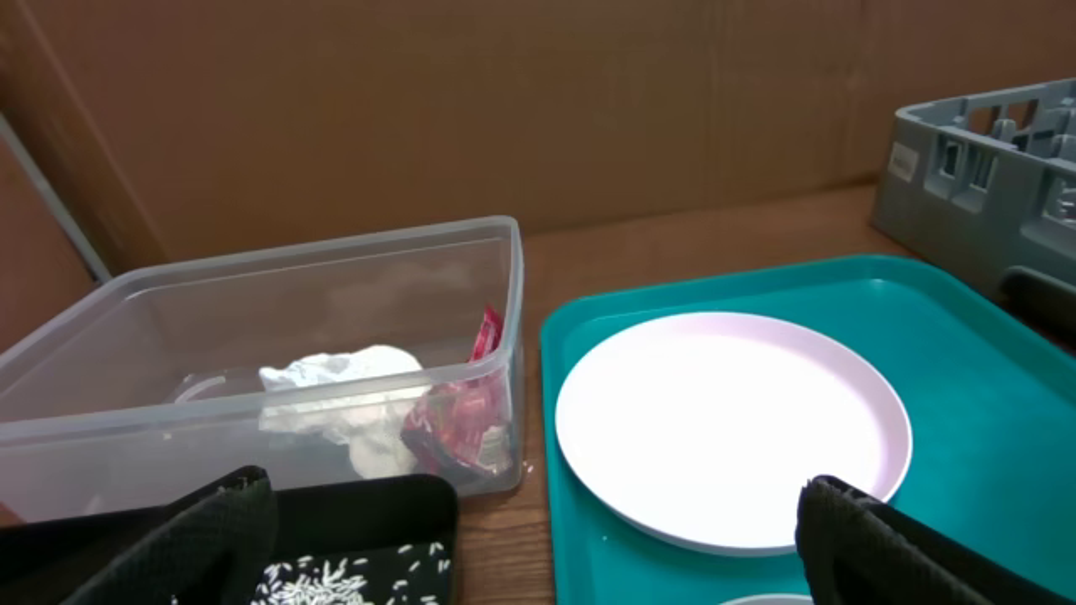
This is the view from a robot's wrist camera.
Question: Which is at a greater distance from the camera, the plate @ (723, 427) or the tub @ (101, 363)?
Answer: The tub

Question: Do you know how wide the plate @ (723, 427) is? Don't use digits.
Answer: Eighteen centimetres

